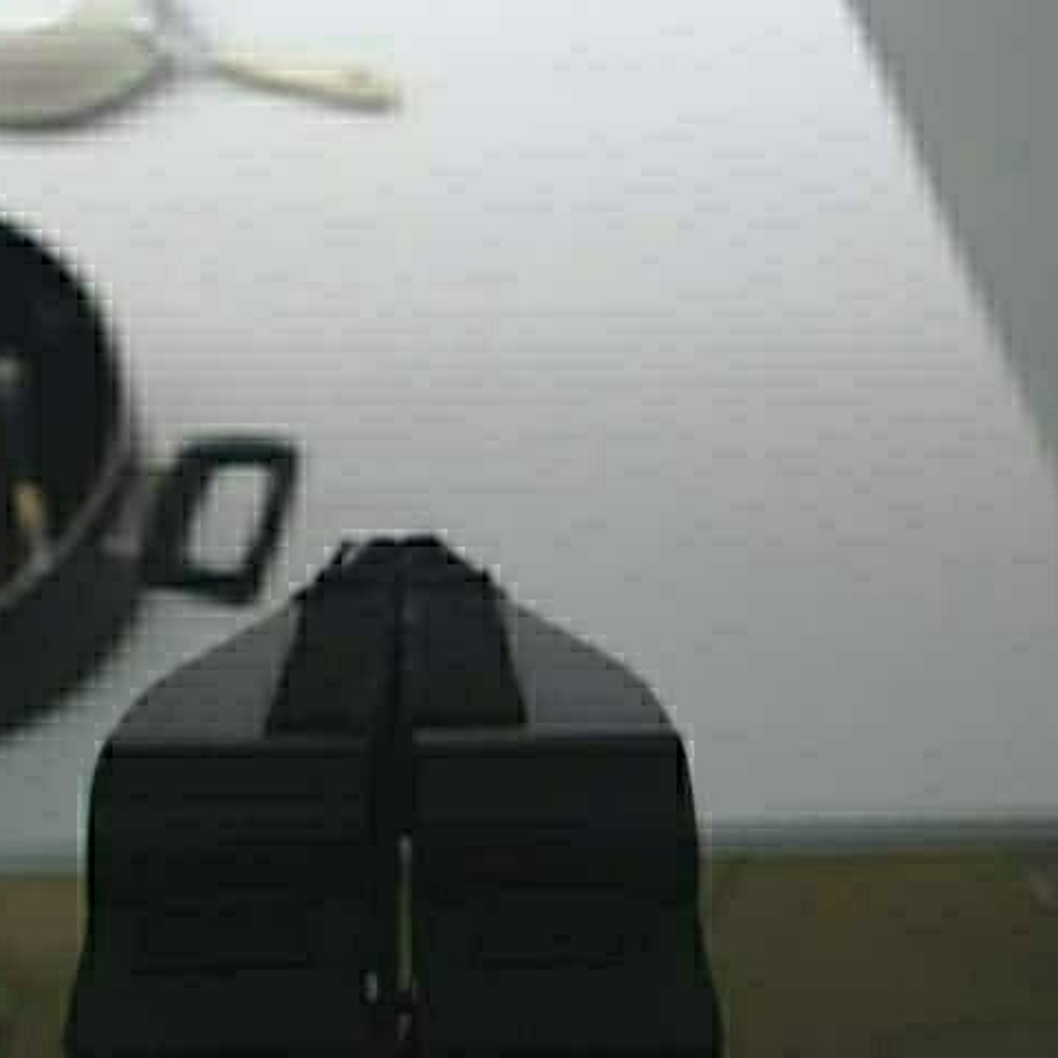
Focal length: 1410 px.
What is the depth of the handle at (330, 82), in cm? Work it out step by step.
Real size ≈ 10.2 cm
Endpoints: (210, 63), (397, 94)
Size in pixels = √((397 − 210)² + (94 − 63)²) = 190 px
Depth = focal length × real size / size in pixels = 1410 × 10.2 / 190 = 75.7 cm
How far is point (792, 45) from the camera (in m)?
0.798
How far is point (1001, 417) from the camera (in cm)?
67.4
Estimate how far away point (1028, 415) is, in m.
0.676
